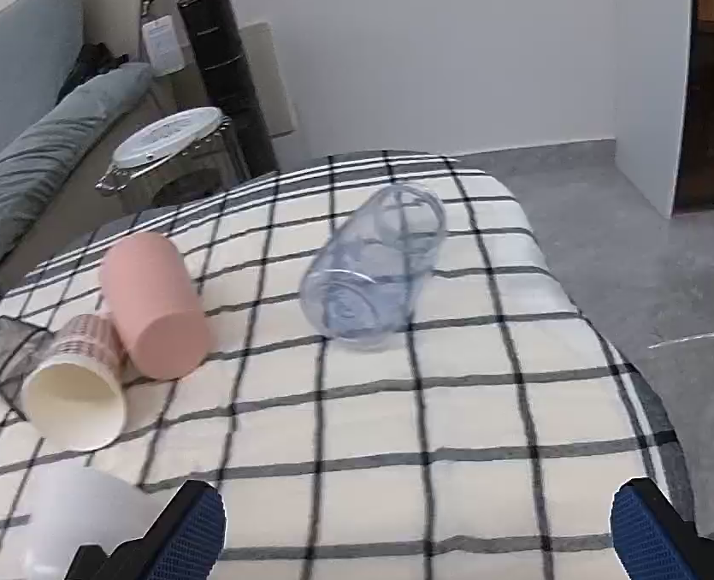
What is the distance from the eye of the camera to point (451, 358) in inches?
12.32

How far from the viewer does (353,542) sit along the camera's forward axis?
0.232 meters

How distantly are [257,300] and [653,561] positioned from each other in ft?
1.168

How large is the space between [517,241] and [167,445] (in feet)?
0.961

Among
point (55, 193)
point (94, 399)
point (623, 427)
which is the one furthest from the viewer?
point (55, 193)

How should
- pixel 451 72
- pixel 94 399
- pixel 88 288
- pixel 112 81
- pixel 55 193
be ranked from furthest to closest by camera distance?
pixel 451 72, pixel 112 81, pixel 55 193, pixel 88 288, pixel 94 399

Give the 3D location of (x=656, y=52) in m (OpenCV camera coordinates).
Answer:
(0.693, -0.595, 1.029)

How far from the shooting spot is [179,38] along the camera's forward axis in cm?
108.9

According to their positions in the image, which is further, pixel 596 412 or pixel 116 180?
pixel 116 180

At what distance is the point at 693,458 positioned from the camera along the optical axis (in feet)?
2.243

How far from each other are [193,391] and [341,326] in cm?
11.1

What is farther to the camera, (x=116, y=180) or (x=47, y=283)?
(x=116, y=180)

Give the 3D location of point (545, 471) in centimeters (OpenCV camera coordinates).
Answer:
(9.3, 9.0, 23.9)

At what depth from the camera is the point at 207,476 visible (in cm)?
28.2

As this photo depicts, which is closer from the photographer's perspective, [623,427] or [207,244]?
[623,427]

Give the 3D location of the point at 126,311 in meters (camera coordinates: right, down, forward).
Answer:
(-0.158, 0.012, 0.338)

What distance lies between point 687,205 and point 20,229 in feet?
4.673

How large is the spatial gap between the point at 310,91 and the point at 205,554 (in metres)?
1.359

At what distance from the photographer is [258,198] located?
54.4 cm

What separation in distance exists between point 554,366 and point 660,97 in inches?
44.45

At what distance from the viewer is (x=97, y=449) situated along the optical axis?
317mm

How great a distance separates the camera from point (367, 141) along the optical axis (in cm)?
141.7

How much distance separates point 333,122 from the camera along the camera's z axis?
1380 millimetres
